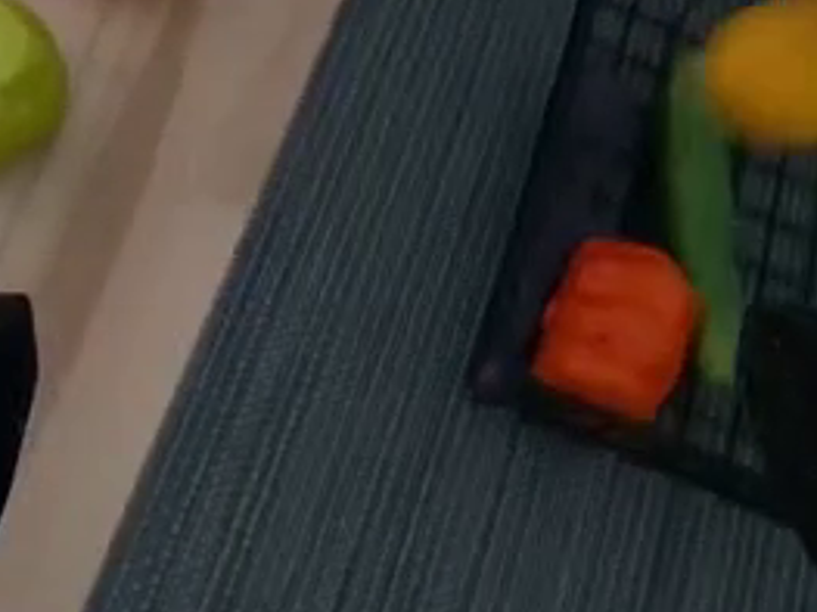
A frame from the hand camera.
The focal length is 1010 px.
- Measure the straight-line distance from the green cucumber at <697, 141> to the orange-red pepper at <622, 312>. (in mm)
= 119
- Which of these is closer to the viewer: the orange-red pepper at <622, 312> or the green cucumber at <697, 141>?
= orange-red pepper
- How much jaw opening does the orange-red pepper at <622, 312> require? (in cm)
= 5.8
